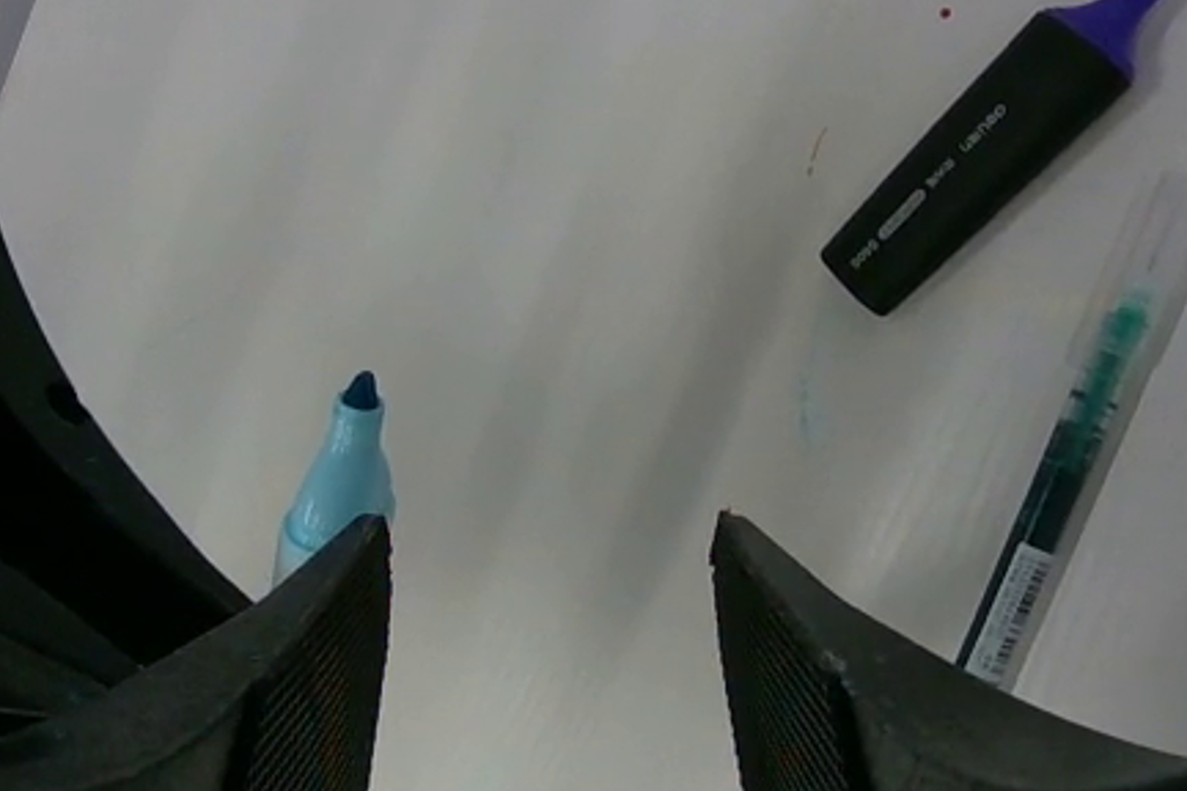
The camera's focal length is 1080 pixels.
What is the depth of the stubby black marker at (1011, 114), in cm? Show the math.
Actual span: about 2.5 cm
Endpoints: (979, 80), (1053, 158)
Span in the image = sqrt((1053 - 979)^2 + (158 - 80)^2) = 108 px
Depth = focal length * actual span / span in the image = 1080 * 2.5 / 108 = 25.0 cm
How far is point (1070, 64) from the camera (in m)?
0.231
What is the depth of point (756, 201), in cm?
29.1
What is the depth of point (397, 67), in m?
0.397
